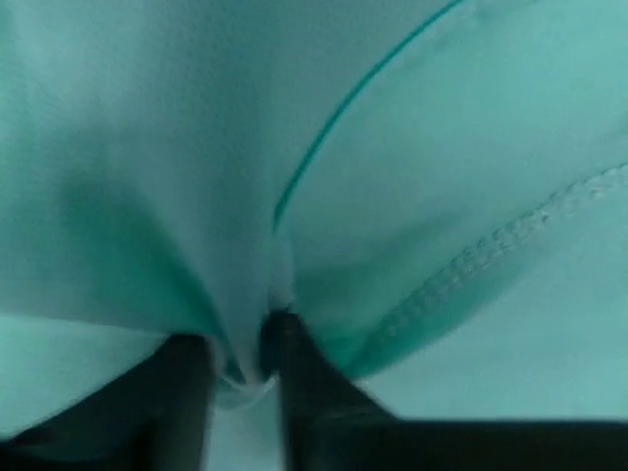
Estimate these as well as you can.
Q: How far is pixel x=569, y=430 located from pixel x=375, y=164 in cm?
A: Approx. 9.4cm
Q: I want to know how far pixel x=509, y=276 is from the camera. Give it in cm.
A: Approx. 15.2cm
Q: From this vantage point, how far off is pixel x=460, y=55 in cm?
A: Approx. 11.6cm
